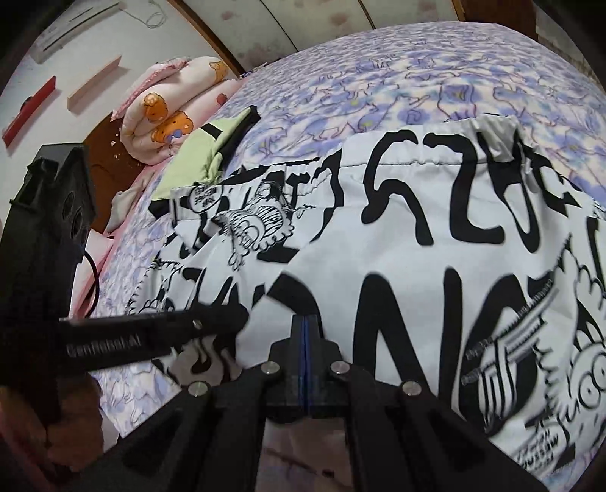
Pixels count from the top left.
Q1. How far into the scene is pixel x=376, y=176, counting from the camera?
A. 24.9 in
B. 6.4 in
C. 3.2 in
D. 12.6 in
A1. B

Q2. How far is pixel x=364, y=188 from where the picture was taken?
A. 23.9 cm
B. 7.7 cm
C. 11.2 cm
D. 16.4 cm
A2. D

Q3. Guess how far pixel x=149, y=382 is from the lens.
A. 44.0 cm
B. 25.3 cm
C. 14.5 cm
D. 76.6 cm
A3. B

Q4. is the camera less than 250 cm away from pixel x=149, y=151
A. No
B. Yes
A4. B

